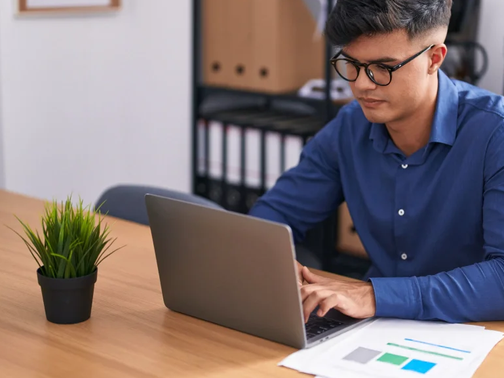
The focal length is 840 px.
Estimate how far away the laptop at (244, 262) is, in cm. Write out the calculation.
Edge pixels: (155, 255), (369, 319)
Actual size ≈ 34.6 cm
Size in the image = √((369 − 155)² + (319 − 255)²) = 223 px
Depth = focal length × actual size / size in the image = 840 × 34.6 / 223 = 130.3 cm
